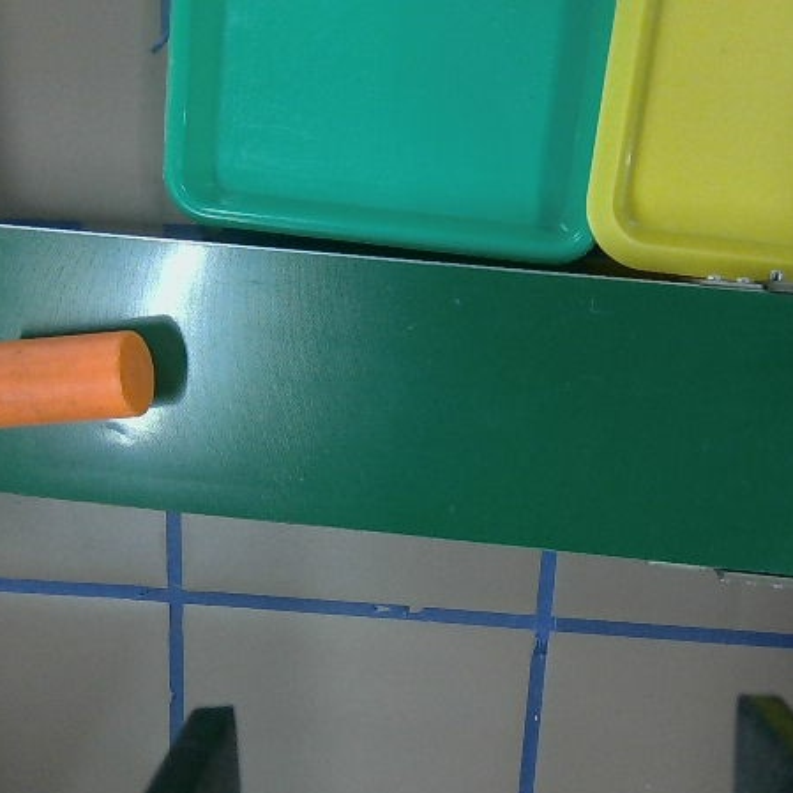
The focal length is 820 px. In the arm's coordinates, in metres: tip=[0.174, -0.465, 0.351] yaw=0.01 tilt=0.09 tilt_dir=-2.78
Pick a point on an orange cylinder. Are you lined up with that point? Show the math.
Orange cylinder: pixel (60, 378)
Where the gripper would land: (486, 457)
Error right in the image ≈ -0.219 m
Error up in the image ≈ 0.047 m
Image right, in the arm's axes = (cos(yaw), sin(yaw)) = (cos(0.01), sin(0.01)) = (1.000, 0.010)
Image up, in the arm's axes = (-sin(yaw), cos(yaw)) = (-0.010, 1.000)
Move = error right · image right + error up · image up = -0.219 · (1.000, 0.010) + 0.047 · (-0.010, 1.000) = (-0.219, 0.045) m
New position = tip + move = (0.174, -0.465) + (-0.219, 0.045) = (-0.045, -0.420) m
Distance to move = √((-0.219)² + 0.045²) = 0.224 m
Lined up (within 0.02 m)? 0.224 ≥ 0.02, so no
